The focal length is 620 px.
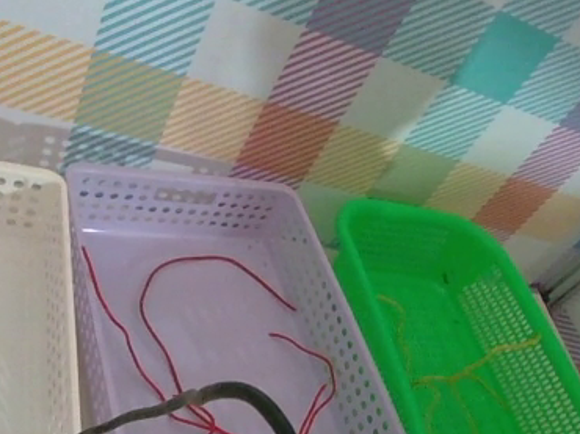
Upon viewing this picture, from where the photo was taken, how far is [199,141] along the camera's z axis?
2.209ft

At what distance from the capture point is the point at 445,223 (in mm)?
788

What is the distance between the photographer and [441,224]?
0.79m

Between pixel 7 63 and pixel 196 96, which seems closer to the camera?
pixel 7 63

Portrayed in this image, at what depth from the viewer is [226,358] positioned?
1.973ft

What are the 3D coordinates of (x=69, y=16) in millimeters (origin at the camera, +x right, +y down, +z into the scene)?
(-190, -172, 552)

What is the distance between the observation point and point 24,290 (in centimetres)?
55.3

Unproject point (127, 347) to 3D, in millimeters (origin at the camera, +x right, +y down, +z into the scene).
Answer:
(-149, 120, 560)

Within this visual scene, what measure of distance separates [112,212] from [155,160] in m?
0.08

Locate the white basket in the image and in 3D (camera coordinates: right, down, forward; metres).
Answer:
[43, 190], at (-0.222, -0.023, 0.561)

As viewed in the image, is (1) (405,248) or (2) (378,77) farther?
(1) (405,248)

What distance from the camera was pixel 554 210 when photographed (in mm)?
869

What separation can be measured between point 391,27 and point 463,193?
27.8 centimetres

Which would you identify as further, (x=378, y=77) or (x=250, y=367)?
(x=378, y=77)

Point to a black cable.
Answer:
(184, 401)

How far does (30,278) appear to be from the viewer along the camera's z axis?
0.56 meters

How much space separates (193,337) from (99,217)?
15.6 centimetres

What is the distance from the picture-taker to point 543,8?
2.066ft

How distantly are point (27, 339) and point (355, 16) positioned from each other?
0.42 m
